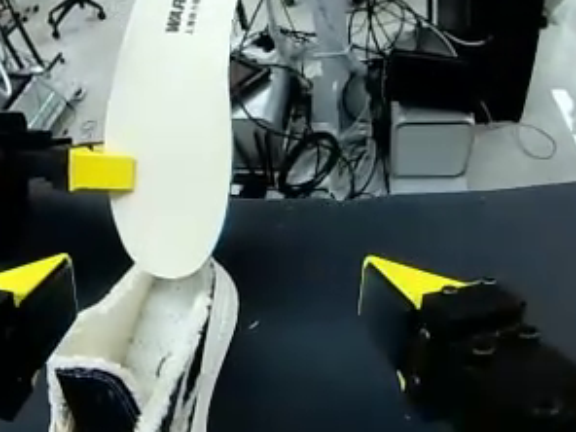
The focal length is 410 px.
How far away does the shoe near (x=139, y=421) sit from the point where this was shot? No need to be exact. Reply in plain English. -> 186 mm, roughly.
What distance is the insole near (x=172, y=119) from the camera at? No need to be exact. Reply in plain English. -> 232 mm.
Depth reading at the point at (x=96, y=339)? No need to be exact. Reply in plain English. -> Close to 242 mm.
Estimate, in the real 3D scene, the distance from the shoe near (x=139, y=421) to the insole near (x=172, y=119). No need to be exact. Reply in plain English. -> approx 174 mm
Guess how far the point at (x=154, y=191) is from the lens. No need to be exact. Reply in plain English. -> Roughly 240 mm from the viewpoint.
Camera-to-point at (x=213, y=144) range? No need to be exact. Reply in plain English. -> The depth is 232 mm.
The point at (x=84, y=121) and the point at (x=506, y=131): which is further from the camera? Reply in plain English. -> The point at (x=84, y=121), it's more distant.
